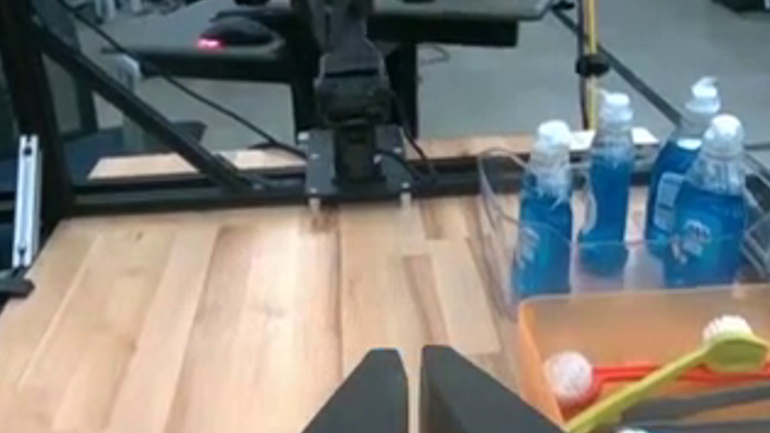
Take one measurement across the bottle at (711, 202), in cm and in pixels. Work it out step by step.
Actual size ~ 5.4 cm
Edge pixels: (679, 198), (746, 208)
Size in the image = sqrt((746 - 679)**2 + (208 - 198)**2) = 68 px
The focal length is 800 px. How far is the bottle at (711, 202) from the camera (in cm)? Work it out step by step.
Depth = focal length * actual size / size in the image = 800 * 5.4 / 68 = 63.5 cm
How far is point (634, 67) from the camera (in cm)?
401.1
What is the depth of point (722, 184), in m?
0.663
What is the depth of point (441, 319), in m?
0.725
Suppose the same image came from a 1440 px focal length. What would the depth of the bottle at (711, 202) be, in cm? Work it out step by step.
Depth = focal length * actual size / size in the image = 1440 * 5.4 / 68 = 114.4 cm
